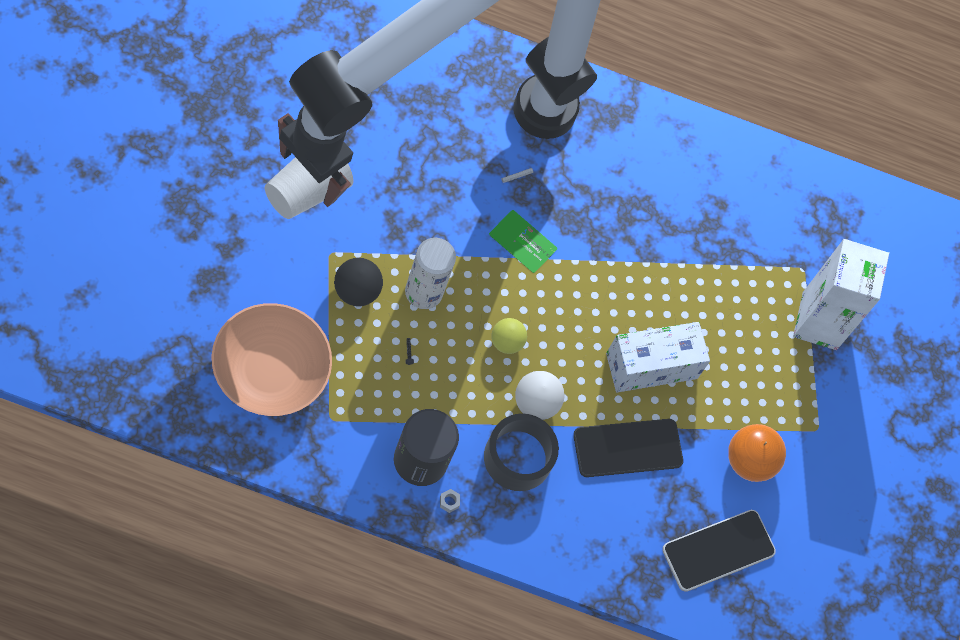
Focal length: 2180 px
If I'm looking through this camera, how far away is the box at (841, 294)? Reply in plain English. The z-distance from the camera to the box at (841, 294) is 9.6 feet.
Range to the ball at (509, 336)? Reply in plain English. The camera is separated from the ball at (509, 336) by 9.8 feet.
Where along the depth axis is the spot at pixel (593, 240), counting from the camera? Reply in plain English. The camera sees the spot at pixel (593, 240) at a depth of 10.2 feet.
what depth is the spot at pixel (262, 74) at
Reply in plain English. From the viewpoint of this photo, the spot at pixel (262, 74) is 10.2 feet away.
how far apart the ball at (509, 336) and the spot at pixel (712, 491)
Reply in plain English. As the crow flies, the ball at (509, 336) to the spot at pixel (712, 491) is 1.1 feet.
